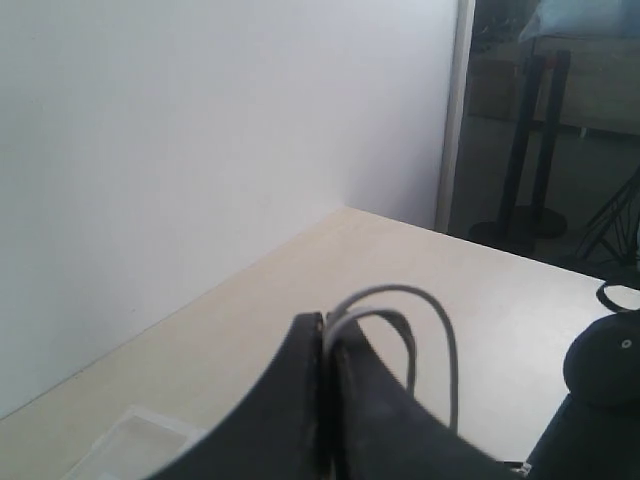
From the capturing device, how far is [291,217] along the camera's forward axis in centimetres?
93.6

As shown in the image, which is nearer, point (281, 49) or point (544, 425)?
point (544, 425)

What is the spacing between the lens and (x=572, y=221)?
2.500 m

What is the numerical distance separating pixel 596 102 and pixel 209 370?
11.317 ft

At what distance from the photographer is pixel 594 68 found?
323.8cm

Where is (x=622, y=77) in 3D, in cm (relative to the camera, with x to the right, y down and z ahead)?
(195.0, -89.8, 318.7)

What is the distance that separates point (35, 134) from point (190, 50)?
0.223 m

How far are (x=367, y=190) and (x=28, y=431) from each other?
79.5 cm

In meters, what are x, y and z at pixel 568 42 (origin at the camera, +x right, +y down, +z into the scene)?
(1.632, -1.142, 3.243)

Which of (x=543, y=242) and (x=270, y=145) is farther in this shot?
(x=543, y=242)

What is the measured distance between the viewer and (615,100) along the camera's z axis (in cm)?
324.7

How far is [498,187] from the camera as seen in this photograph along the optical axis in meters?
2.901

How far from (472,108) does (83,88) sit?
135.67 inches

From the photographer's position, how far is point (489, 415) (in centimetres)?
58.0

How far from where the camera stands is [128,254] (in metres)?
0.660

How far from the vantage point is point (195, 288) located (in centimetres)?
78.0

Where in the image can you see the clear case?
[131, 440]

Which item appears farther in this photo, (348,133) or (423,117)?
(423,117)
